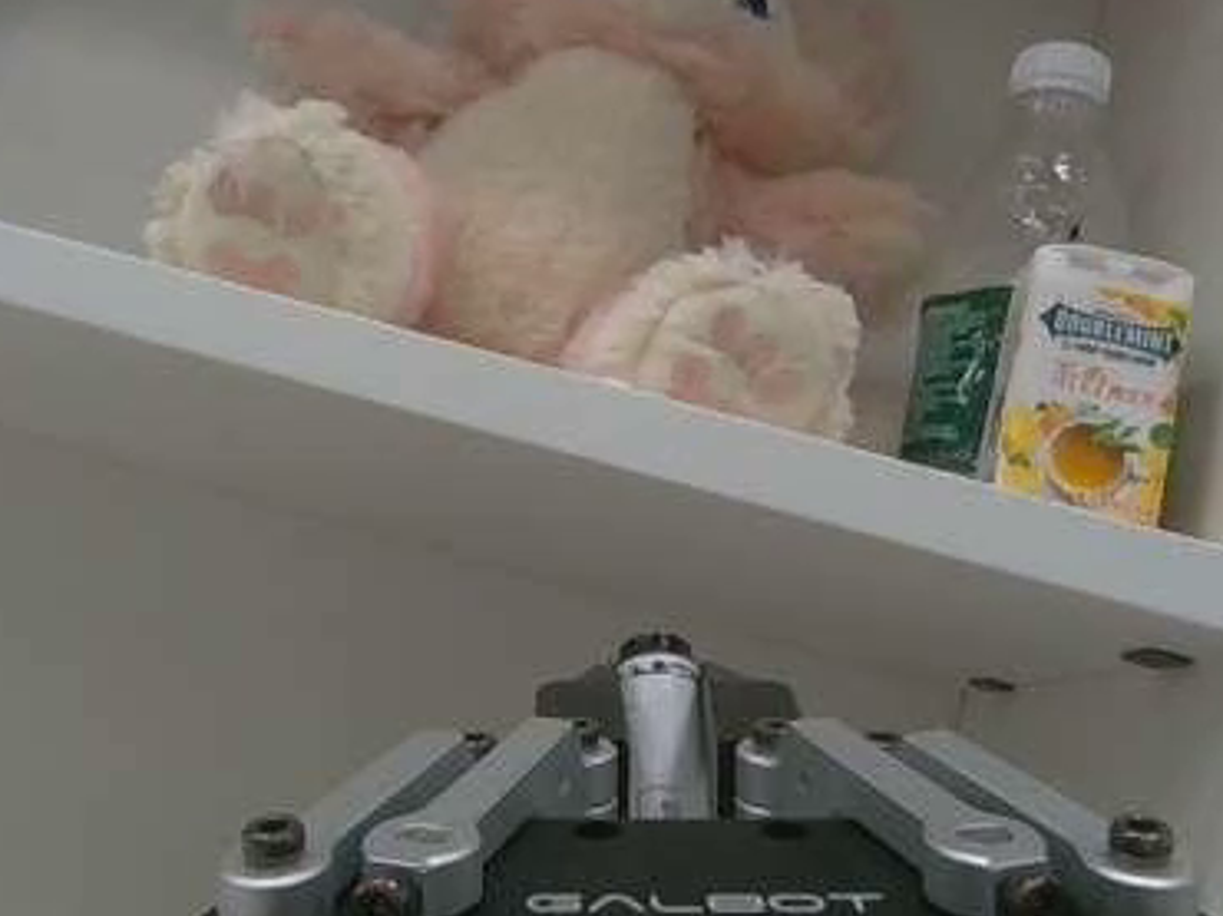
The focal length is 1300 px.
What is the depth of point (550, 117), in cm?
43.5
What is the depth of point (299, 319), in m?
0.284
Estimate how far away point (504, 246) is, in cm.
40.1
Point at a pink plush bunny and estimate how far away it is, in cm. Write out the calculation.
Location: (606, 186)
Opposite edges: (262, 29), (914, 200)
Apparent span = √((914 - 262)² + (200 - 29)²) = 674 px
Actual span ≈ 23.4 cm
Distance from the camera = focal length × actual span / apparent span = 1300 × 23.4 / 674 = 45.1 cm
